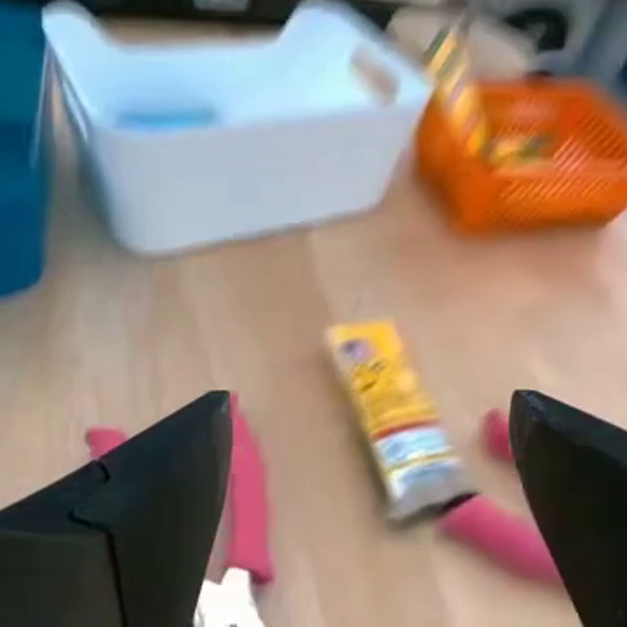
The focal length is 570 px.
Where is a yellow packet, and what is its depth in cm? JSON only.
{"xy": [420, 467], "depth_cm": 23.1}
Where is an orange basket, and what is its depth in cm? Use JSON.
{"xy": [575, 197], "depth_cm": 36.7}
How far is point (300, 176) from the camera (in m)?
0.312
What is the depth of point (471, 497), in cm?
23.1
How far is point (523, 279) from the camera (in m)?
0.353
